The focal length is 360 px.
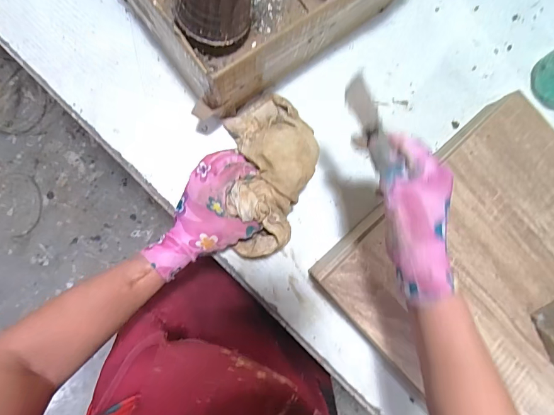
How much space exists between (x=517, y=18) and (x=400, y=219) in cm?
44.7

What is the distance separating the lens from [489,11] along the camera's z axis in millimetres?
523

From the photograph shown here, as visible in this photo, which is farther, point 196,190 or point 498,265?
point 498,265

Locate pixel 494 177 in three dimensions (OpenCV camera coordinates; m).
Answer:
(0.266, -0.037, 0.447)

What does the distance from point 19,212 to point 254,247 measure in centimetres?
114.9

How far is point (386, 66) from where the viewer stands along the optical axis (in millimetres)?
498

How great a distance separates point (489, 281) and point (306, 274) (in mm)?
220

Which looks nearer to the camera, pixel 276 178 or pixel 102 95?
pixel 276 178

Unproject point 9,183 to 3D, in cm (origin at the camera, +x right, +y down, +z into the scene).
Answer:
(-92.2, -8.3, 119.7)

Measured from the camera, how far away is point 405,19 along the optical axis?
0.50 metres

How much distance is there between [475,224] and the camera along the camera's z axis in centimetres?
44.0

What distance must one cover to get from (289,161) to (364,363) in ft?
0.94

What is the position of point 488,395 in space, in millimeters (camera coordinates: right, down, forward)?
(163, 145, 282)

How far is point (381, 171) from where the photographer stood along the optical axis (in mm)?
311

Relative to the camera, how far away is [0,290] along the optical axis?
1177 mm

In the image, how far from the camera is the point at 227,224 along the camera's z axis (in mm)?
398

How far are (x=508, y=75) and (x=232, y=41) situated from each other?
0.40m

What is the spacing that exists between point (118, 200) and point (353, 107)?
1.13m

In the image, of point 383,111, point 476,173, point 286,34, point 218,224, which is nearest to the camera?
point 286,34

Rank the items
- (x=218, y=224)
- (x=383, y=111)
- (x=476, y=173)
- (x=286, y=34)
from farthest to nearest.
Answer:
1. (x=383, y=111)
2. (x=476, y=173)
3. (x=218, y=224)
4. (x=286, y=34)

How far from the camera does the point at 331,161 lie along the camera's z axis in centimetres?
48.1

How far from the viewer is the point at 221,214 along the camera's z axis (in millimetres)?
403

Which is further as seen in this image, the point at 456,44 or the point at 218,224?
the point at 456,44
